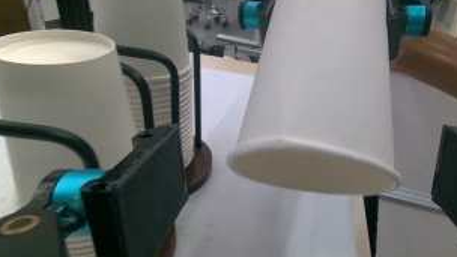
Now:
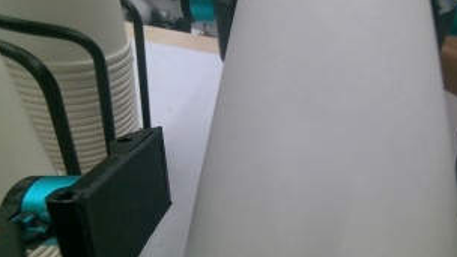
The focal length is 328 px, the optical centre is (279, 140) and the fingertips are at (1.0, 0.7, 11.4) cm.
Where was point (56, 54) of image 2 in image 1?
[145, 71]
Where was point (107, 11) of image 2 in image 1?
[177, 35]
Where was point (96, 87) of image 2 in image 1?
[170, 96]
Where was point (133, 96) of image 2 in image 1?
[190, 107]
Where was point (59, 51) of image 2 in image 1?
[147, 69]
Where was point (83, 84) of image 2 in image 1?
[162, 93]
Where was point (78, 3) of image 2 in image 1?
[161, 33]
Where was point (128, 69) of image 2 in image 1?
[189, 84]
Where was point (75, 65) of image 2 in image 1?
[158, 79]
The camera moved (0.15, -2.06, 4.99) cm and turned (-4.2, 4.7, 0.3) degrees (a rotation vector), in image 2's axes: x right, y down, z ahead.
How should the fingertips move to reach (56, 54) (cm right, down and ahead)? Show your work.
In image 1: (145, 71)
Lens distortion: small
Without the rotation = (145, 71) rotated by (4.2, -4.7, -0.3) degrees = (109, 43)
Shift in x = 109 - 56 = 53 px
Pixels from centre = 109 - 279 = -170 px
Depth = (focal length · move right - pixels from centre · move ahead) / shift = (328 · 0.15 - (-170) · 4.99) / 53 = (49.2 - (-848.3)) / 53 = 897.5 / 53 = 16.9 cm
Right of the camera ≈ -11.7 cm
Down from the camera ≈ -4.4 cm
Offset = (right, down, depth) - fingertips = (-11.7, -4.4, 16.9) - (1.0, 0.7, 11.4) = (-12.7, -5.1, 5.5) cm
Between the fingers? no
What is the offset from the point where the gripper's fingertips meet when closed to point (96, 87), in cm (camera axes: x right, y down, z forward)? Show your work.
In image 1: (170, 96)
Lens distortion: small
Without the rotation = (170, 96) rotated by (4.2, -4.7, -0.3) degrees = (137, 70)
Shift in x = 137 - 96 = 41 px
Pixels from centre = 137 - 279 = -142 px
Depth = (focal length · move right - pixels from centre · move ahead) / shift = (328 · 0.15 - (-142) · 4.99) / 41 = (49.2 - (-708.58)) / 41 = 757.78 / 41 = 18.5 cm
Right of the camera = (x - centre x) · depth / focal length = (96 - 279) · 18.5 / 328 = -10.3 cm
Down from the camera = (y - centre y) · depth / focal length = (87 - 140) · 18.5 / 328 = -3.0 cm
Offset = (right, down, depth) - fingertips = (-10.3, -3.0, 18.5) - (1.0, 0.7, 11.4) = (-11.3, -3.7, 7.1) cm
Between the fingers? no
